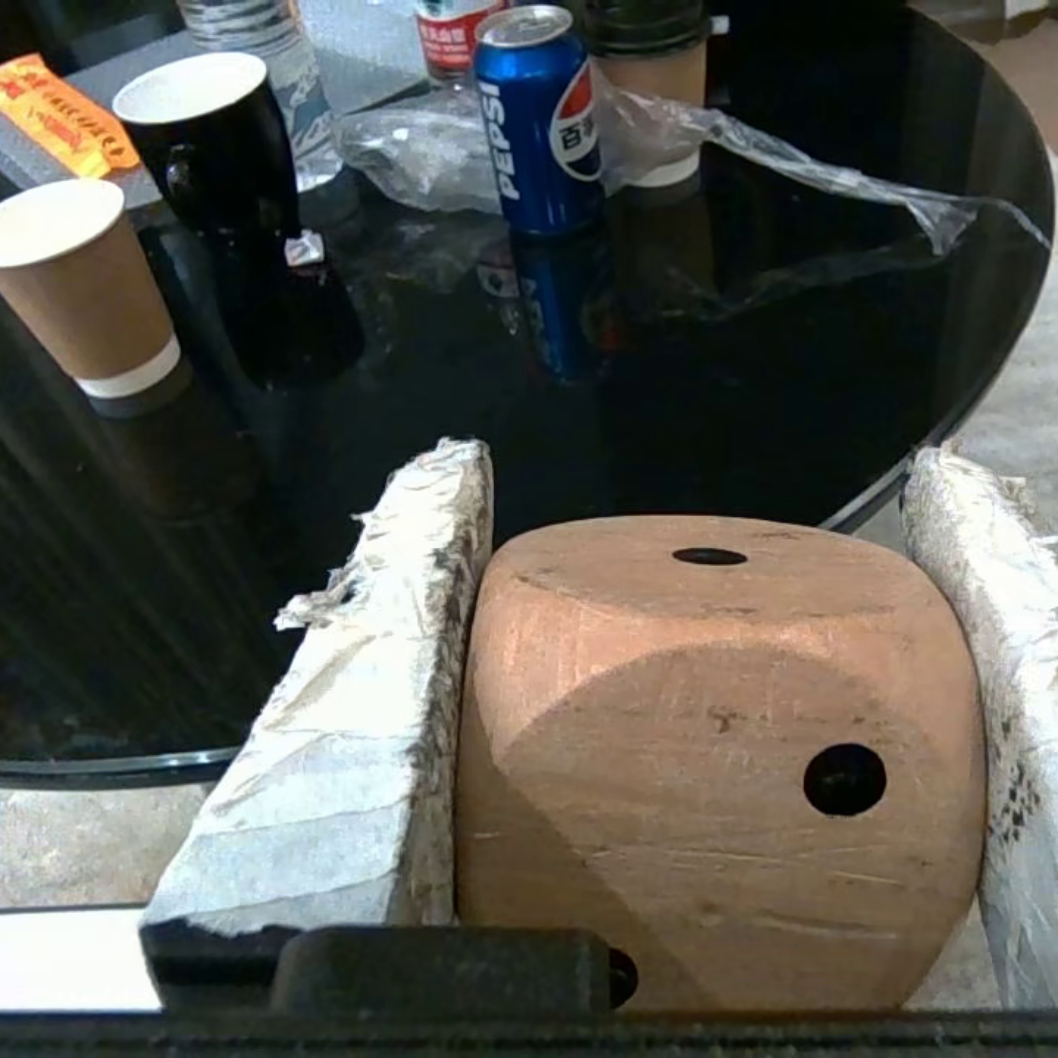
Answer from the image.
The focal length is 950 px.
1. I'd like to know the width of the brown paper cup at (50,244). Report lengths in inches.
3
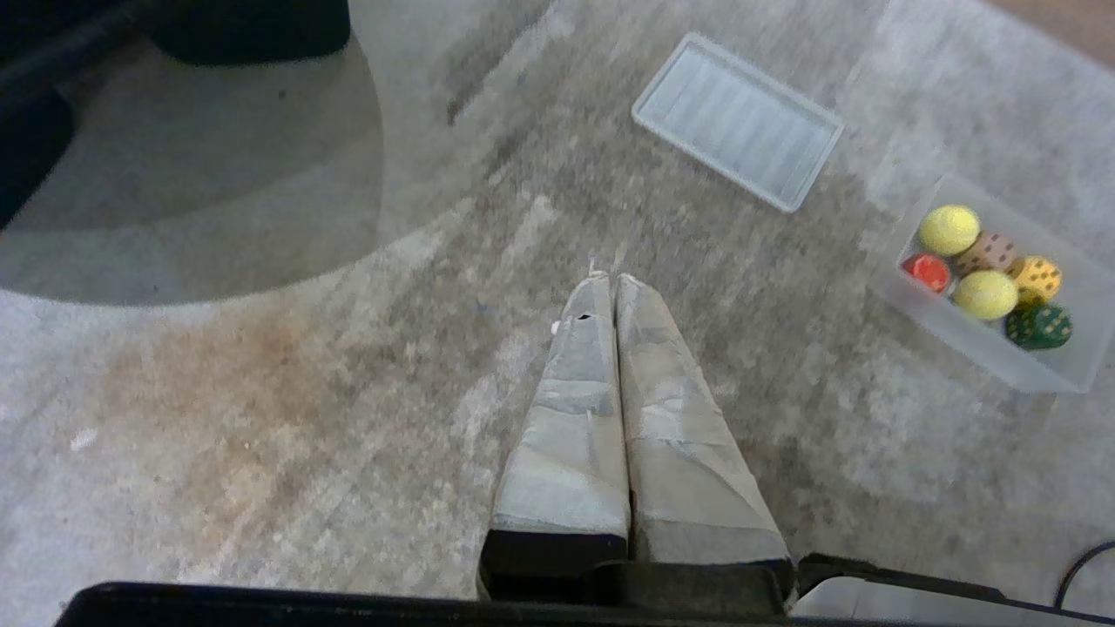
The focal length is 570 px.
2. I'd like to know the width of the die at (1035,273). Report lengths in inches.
2
